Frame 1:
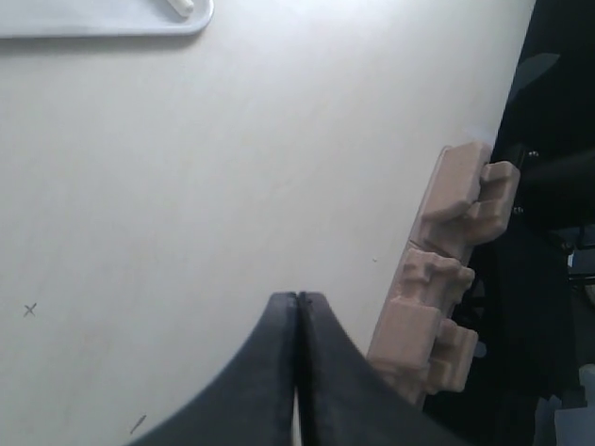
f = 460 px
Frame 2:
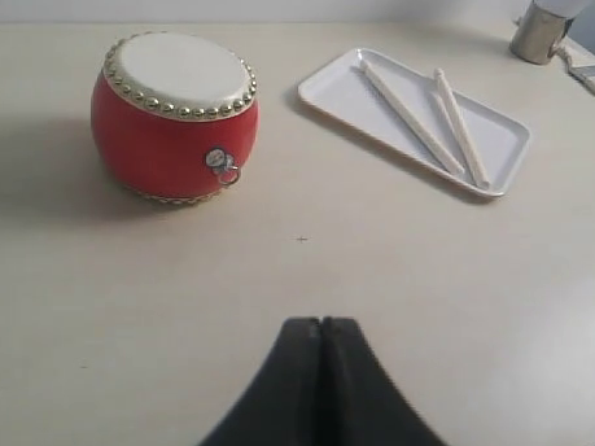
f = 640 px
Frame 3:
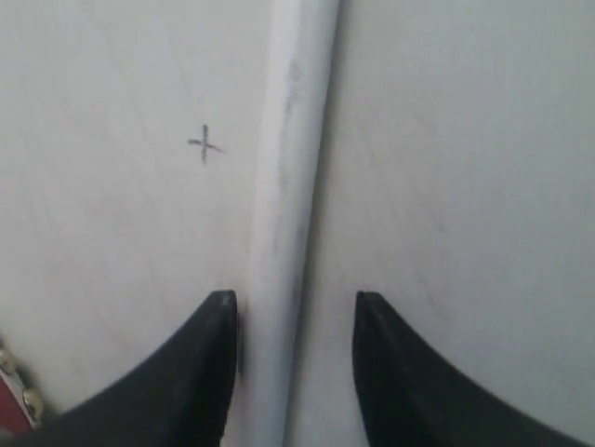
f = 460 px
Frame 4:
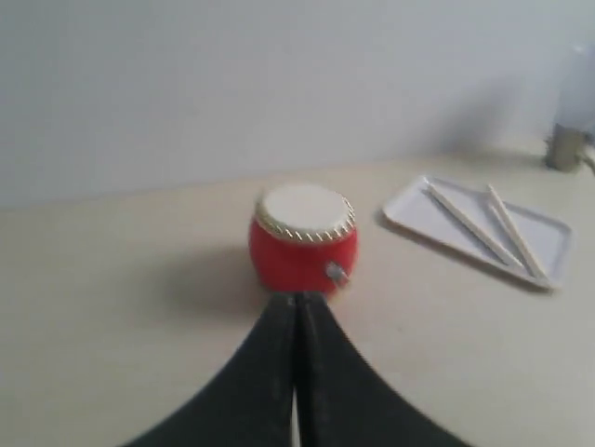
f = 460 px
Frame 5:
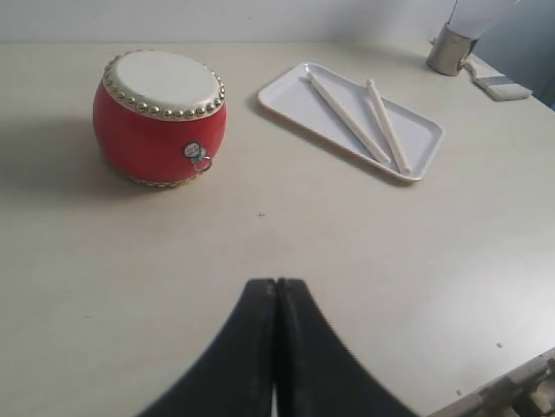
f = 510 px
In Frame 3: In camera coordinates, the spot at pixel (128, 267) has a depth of 12.5 centimeters.
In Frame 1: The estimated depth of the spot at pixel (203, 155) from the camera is 37.3 centimeters.
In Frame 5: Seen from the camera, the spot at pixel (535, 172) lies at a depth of 76.0 centimeters.
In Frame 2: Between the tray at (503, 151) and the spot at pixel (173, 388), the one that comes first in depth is the spot at pixel (173, 388).
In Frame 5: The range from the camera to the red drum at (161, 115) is 46.4 centimeters.
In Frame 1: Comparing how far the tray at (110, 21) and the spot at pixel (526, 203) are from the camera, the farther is the spot at pixel (526, 203).
